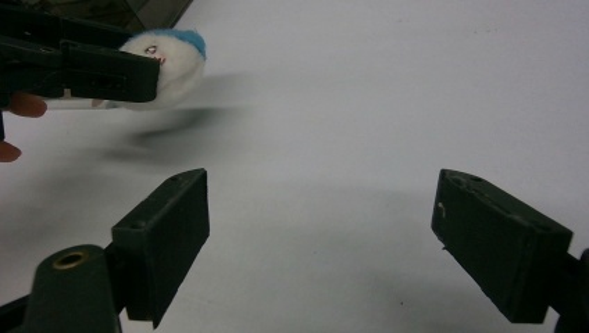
closer to camera (the point at (270, 196) vs the point at (543, 276)) = The point at (543, 276).
3D distance between the point at (543, 276) and the plush toy at (177, 58) = 17.5 centimeters.
depth offset the point at (361, 46) relative to the plush toy at (177, 58) = 5.3 centimeters.
